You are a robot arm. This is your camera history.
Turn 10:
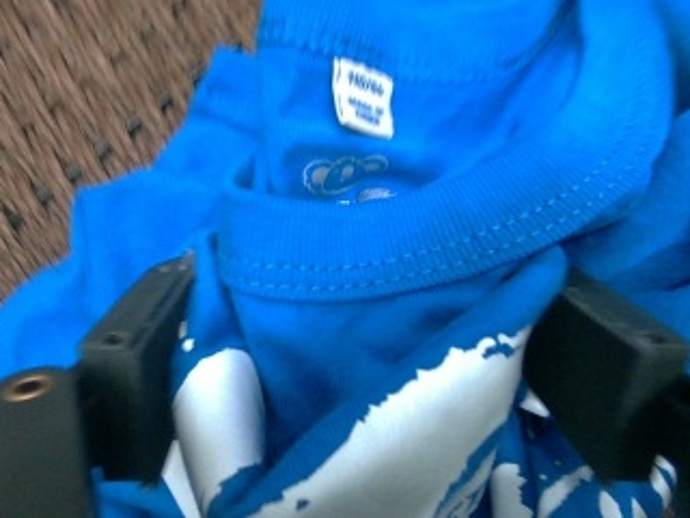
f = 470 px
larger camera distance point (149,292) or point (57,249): point (57,249)
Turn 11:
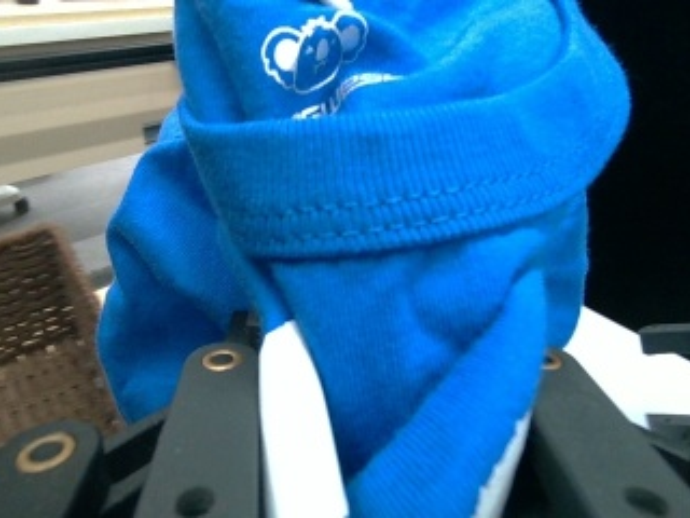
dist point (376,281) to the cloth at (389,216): 0.010 metres
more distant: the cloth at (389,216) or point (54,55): point (54,55)
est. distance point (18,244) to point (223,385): 0.366 metres
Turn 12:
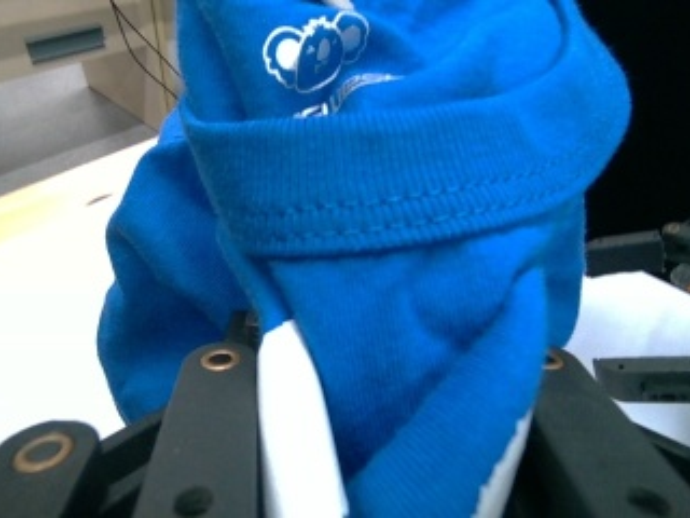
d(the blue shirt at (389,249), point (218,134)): 0.031 metres
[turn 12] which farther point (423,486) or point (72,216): point (72,216)
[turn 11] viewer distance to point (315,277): 0.072 metres
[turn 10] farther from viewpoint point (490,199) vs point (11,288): point (11,288)
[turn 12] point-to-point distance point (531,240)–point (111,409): 0.263 metres
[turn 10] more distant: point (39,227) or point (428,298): point (39,227)
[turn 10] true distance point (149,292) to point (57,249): 0.072 metres
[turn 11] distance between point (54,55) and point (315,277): 1.373 metres
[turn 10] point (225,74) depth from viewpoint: 0.104 metres
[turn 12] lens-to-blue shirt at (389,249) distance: 0.070 metres
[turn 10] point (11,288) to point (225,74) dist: 0.091 metres
